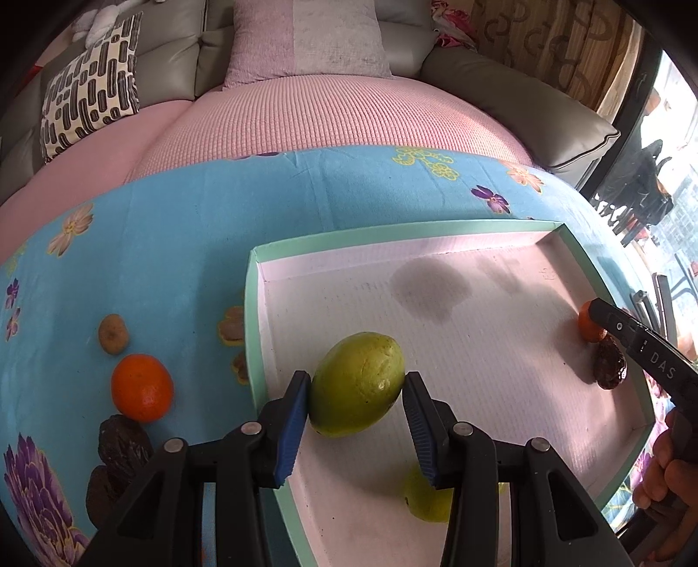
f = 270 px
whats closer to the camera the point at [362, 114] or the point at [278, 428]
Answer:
point at [278, 428]
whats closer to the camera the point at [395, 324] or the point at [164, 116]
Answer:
point at [395, 324]
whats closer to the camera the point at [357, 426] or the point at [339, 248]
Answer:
point at [357, 426]
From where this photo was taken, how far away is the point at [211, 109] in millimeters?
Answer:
332
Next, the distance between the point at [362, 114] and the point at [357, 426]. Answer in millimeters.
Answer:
406
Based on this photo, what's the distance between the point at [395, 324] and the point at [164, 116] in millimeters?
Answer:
740
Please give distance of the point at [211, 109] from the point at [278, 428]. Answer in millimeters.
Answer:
525
